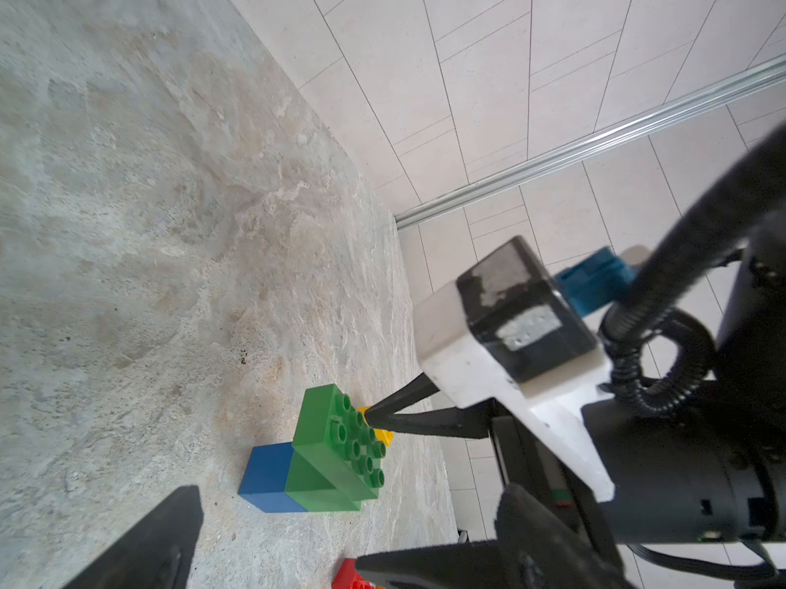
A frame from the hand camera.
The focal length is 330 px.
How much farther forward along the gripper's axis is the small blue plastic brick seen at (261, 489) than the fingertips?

Around 72 millimeters.

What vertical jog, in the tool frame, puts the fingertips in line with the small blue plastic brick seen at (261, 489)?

Down 96 millimeters.

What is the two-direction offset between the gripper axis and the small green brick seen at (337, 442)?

Left 5 millimeters; down 40 millimeters.

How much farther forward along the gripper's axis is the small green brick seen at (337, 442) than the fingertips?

Around 54 millimeters.

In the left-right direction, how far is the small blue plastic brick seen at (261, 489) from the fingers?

Left 53 millimeters.

